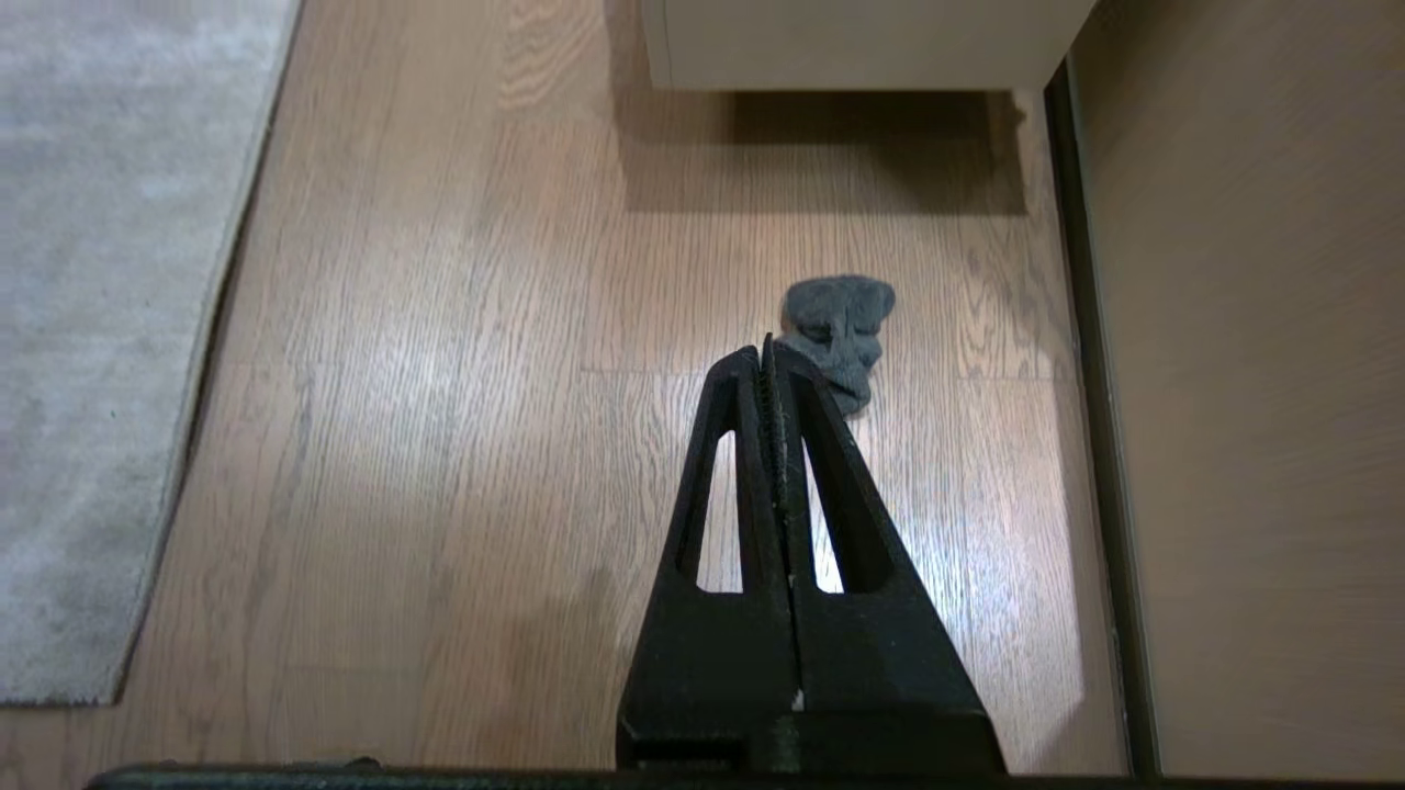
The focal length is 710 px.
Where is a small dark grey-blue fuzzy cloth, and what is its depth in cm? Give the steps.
Position in the image: (836, 308)
Opposite edges: (790, 329), (881, 352)
Size in pixels = sqrt((881 - 790)**2 + (352 - 329)**2) = 94 px
Physical size ~ 9.1 cm
Depth = focal length * physical size / size in pixels = 710 * 9.1 / 94 = 68.7 cm
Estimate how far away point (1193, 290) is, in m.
0.528
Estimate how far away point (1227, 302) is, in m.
0.489
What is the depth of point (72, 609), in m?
0.650
